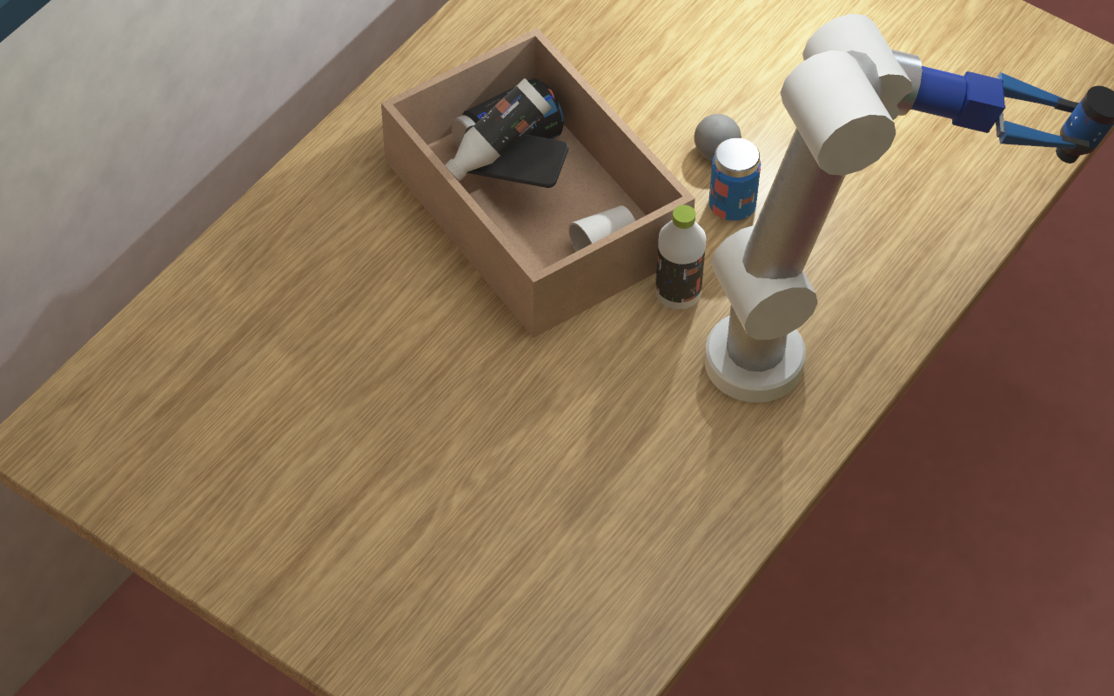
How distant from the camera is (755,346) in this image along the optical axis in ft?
10.44

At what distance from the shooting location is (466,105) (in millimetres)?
3487

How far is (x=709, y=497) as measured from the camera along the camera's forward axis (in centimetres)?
314.8

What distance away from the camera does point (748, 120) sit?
139.26 inches

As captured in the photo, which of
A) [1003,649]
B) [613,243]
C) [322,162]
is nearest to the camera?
[613,243]

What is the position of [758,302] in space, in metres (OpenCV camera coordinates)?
(0.252, -0.057, 3.068)

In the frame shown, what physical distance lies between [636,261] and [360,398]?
417 mm

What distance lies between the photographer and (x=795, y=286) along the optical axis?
10.076 feet

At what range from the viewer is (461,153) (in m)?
3.33

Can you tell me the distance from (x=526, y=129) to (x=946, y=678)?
4.025 ft

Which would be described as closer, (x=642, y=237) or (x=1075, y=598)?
(x=642, y=237)

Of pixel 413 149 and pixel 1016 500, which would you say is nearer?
pixel 413 149

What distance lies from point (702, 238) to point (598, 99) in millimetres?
284

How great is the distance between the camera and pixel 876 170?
137.12 inches

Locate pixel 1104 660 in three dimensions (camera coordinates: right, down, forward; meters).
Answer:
(0.885, 0.506, 3.968)

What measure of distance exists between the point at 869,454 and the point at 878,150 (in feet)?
4.50

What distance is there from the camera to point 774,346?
318.9cm

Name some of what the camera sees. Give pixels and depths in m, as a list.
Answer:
- jar (734, 179): 3.351 m
- bottle (1089, 122): 3.087 m
